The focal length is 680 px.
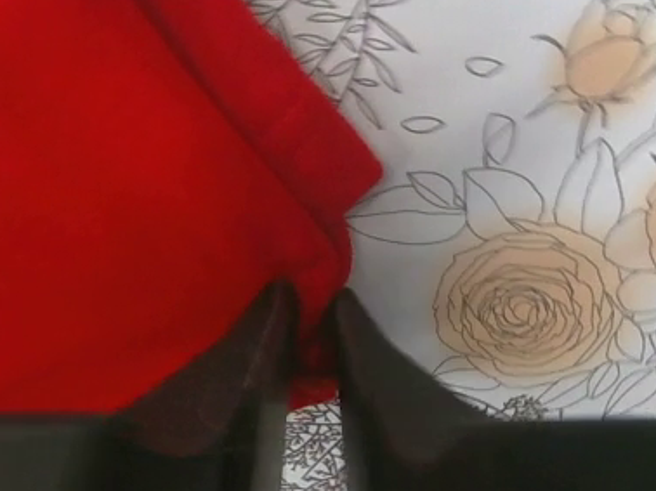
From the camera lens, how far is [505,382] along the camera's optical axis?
0.16m

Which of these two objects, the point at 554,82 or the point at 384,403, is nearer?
the point at 384,403

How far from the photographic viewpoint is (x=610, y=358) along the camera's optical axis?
0.493ft

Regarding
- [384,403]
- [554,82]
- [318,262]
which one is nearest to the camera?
[384,403]

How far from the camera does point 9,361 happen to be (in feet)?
0.52

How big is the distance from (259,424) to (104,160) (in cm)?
7.2

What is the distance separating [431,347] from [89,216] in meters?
0.08

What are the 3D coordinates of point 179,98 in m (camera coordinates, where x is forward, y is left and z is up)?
(0.127, 0.028, 0.028)

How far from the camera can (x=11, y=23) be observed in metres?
0.12

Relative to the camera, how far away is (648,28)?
115 mm

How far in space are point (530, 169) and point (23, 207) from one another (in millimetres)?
103

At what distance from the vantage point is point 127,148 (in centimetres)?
13.1

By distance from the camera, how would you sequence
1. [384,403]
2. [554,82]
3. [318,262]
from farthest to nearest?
[318,262] > [554,82] > [384,403]

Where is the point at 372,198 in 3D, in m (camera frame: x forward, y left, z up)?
(0.138, -0.009, 0.010)

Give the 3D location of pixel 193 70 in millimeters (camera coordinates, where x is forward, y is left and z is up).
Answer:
(125, 25, 33)

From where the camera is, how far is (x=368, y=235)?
0.14 m

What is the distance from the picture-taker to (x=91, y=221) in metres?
0.14

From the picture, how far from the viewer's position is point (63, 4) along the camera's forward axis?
12.0 cm

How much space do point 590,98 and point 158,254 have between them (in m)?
0.09

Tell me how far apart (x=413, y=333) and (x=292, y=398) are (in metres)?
0.03

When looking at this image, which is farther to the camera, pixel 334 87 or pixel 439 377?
pixel 439 377

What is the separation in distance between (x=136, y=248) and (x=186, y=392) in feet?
0.20
